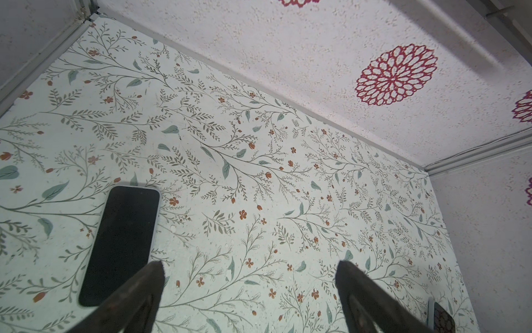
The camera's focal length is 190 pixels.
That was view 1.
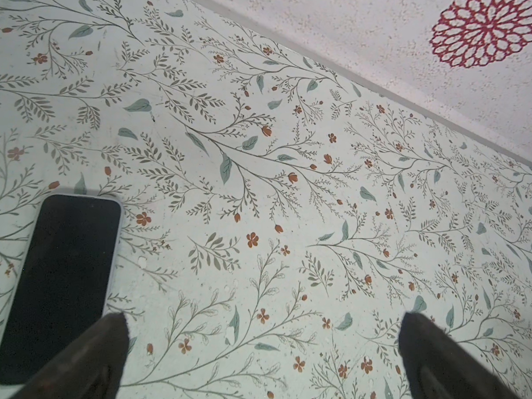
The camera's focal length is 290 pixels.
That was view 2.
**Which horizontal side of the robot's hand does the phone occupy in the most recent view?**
left

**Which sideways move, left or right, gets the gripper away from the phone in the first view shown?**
right

